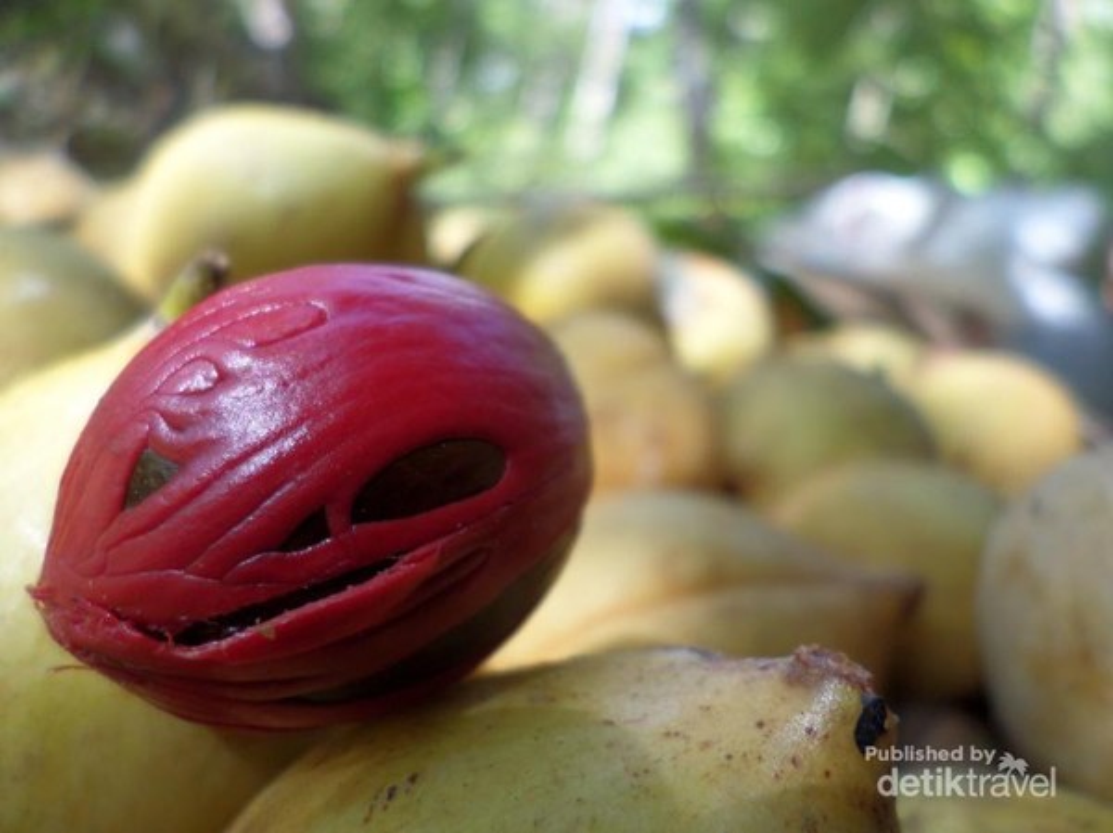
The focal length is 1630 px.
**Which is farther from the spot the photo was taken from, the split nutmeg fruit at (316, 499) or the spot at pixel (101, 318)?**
the spot at pixel (101, 318)

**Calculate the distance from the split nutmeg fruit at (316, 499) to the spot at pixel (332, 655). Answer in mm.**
Just about 8 mm.

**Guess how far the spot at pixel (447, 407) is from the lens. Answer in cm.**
It's 8.3 cm away.

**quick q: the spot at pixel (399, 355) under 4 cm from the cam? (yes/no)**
no

